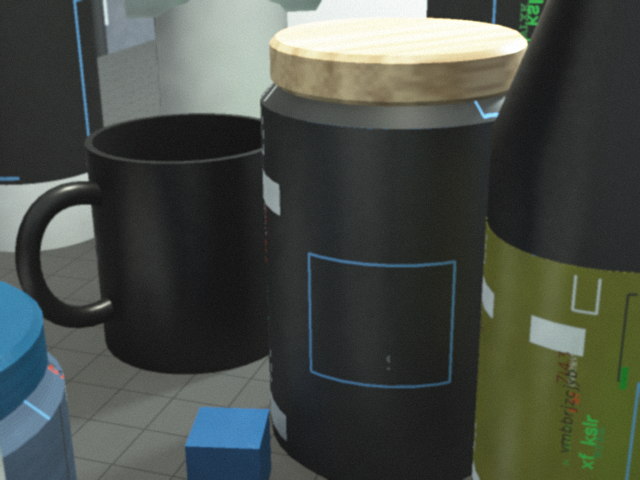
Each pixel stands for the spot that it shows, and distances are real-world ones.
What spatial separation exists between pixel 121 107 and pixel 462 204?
65.3 centimetres

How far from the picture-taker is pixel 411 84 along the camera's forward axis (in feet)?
0.868

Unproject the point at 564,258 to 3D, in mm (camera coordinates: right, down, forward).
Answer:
(54, 4, 206)

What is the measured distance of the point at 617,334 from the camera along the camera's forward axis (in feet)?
0.678

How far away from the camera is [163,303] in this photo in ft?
1.263

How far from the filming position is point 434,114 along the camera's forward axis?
26.8 centimetres

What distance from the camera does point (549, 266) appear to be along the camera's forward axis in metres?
0.209

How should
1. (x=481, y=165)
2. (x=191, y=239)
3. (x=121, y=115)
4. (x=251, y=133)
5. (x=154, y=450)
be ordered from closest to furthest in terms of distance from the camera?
(x=481, y=165) < (x=154, y=450) < (x=191, y=239) < (x=251, y=133) < (x=121, y=115)

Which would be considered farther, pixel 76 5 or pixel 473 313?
pixel 76 5

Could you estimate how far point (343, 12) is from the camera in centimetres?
120.8

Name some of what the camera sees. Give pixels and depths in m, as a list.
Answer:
- jar (379, 239): 0.278 m
- mug (167, 242): 0.374 m

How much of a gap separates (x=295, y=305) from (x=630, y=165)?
13.6 centimetres

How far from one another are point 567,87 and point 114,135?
26.6 centimetres

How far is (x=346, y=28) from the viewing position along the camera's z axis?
0.314 m

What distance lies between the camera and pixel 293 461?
335mm

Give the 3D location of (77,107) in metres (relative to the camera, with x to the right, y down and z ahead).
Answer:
(-0.136, -0.074, 0.522)

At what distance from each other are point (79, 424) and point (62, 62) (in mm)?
229

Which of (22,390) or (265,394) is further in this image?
(265,394)
